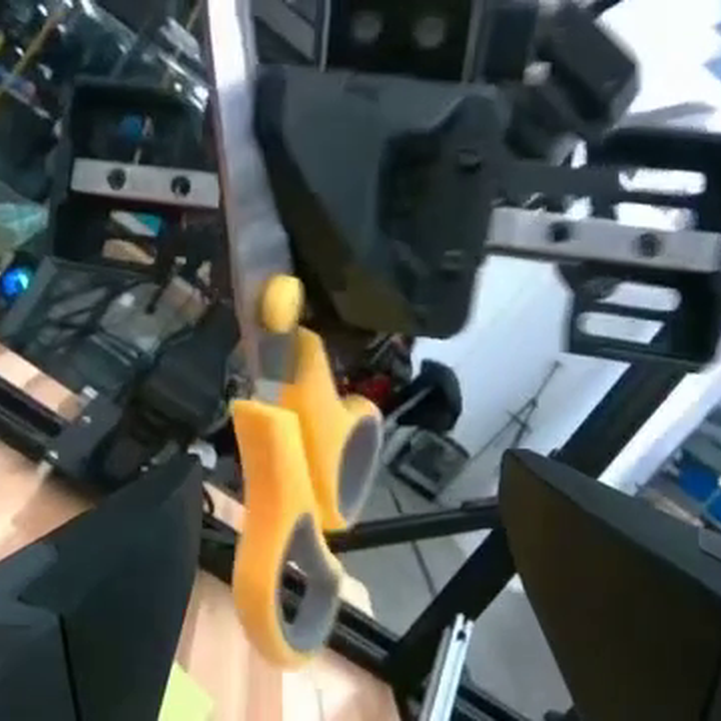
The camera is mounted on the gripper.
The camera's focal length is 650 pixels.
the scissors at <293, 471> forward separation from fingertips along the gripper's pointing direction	3.1 centimetres.
